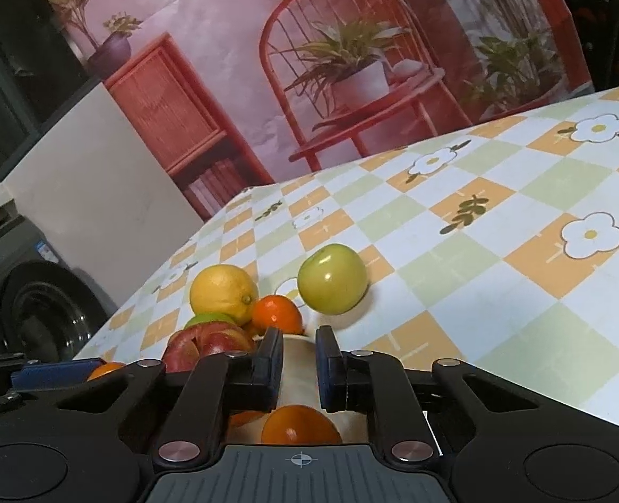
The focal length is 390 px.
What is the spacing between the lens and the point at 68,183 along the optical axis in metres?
1.219

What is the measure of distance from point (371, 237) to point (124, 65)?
83.0 cm

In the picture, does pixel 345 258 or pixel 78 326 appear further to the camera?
pixel 78 326

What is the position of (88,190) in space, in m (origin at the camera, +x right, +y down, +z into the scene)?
(-0.782, -0.213, 1.239)

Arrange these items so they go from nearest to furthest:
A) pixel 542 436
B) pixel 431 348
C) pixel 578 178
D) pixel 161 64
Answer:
pixel 542 436 < pixel 431 348 < pixel 578 178 < pixel 161 64

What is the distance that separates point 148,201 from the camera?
1.285 meters

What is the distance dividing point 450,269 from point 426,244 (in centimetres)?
4.2

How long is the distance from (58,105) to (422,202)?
4.918ft

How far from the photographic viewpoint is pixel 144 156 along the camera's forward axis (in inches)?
48.24

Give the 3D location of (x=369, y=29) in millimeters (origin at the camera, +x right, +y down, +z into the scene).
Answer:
(153, -544, 860)

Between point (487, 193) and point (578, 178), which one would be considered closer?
point (578, 178)

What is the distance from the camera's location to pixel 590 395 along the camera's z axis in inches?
4.82

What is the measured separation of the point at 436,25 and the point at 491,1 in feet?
0.655

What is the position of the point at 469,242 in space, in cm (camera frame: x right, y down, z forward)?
(10.9, -0.6, 25.7)

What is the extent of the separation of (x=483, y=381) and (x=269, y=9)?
0.963 metres

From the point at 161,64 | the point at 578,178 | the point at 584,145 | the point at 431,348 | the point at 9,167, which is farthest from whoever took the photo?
the point at 9,167

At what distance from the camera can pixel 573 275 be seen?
0.176m

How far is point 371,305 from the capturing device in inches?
10.37

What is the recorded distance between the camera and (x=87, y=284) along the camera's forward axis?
1.370 metres

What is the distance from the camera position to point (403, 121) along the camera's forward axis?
964mm

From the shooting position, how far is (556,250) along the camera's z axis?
19.8cm

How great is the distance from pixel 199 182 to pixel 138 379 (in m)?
0.936

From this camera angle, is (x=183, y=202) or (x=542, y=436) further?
(x=183, y=202)
